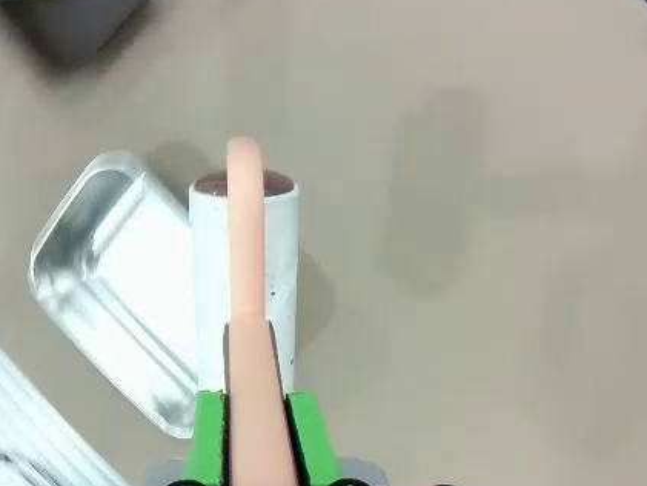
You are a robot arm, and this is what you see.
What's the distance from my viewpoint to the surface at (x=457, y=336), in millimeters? 396 mm
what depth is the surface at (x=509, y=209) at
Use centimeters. 38.0 cm
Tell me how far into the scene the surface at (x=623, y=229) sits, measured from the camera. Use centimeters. 36.8 cm
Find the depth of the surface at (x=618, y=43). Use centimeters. 35.2 cm
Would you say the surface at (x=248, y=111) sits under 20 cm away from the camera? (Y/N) N
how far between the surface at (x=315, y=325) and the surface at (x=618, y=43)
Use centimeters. 31.0 cm
